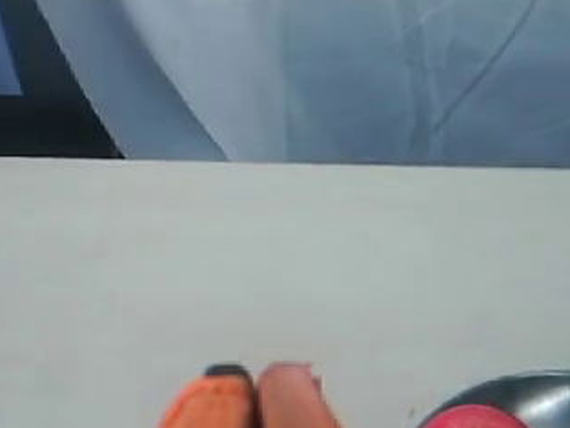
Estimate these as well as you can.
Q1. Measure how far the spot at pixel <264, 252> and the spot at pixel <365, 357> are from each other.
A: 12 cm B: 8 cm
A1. A

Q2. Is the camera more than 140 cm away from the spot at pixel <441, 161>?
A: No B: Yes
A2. A

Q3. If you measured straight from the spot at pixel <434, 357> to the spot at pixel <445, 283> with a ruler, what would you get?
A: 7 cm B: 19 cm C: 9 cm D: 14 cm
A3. A

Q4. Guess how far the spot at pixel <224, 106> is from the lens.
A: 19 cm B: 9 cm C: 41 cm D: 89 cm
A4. D

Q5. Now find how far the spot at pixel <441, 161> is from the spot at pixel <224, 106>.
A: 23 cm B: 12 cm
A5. A

